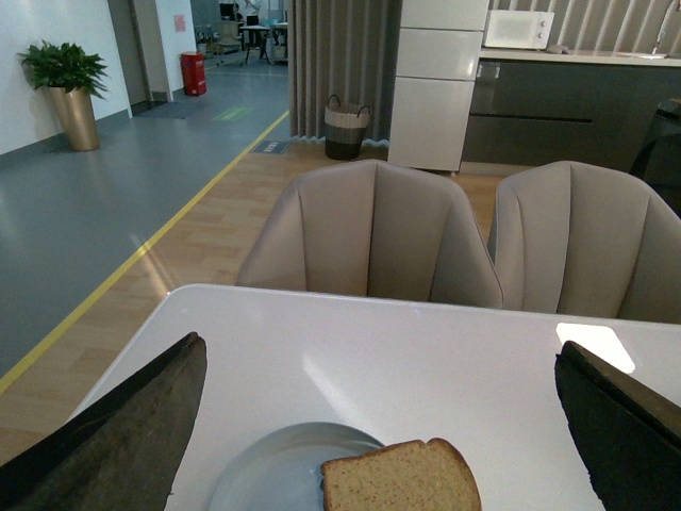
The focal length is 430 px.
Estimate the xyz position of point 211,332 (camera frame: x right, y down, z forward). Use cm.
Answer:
(-19.9, 11.0, 65.8)

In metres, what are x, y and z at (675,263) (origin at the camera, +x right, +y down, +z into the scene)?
(0.647, 0.004, 0.811)

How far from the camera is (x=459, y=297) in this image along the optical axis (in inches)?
31.01

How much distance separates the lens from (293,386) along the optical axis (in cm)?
56.5

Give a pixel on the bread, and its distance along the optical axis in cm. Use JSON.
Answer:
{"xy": [399, 479], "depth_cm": 39.5}

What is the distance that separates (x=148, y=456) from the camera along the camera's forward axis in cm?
7.6

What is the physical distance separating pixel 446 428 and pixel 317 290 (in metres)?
0.423

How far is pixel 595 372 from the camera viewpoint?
86 mm

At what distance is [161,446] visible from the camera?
8.0 centimetres

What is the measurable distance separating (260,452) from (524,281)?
24.40 inches

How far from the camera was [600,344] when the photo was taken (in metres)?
0.659

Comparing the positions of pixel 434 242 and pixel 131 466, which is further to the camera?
pixel 434 242

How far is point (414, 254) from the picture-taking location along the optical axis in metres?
0.821

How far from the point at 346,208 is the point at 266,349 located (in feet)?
1.043

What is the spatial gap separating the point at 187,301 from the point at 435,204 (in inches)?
18.77

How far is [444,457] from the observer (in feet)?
1.314

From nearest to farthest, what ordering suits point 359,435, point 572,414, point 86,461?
point 86,461 → point 572,414 → point 359,435

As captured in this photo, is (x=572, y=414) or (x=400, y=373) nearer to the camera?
(x=572, y=414)

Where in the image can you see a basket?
(347, 127)
